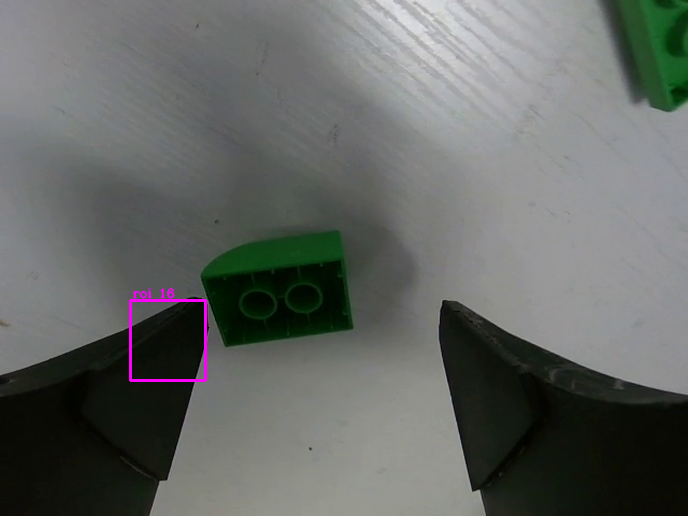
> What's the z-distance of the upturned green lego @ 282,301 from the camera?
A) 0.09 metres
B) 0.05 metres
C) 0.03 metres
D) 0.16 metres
D) 0.16 metres
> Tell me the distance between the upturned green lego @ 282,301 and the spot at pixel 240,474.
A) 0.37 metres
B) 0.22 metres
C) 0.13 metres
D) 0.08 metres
C) 0.13 metres
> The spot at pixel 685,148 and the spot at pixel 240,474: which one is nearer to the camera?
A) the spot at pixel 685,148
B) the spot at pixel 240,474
A) the spot at pixel 685,148
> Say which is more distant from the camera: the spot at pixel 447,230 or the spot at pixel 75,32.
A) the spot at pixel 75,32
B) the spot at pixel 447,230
B) the spot at pixel 447,230
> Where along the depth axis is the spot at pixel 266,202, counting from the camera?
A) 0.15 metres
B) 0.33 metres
A) 0.15 metres
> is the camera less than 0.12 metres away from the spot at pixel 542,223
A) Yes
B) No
B) No
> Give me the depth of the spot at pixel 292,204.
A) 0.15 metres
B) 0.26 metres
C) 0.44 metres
A) 0.15 metres
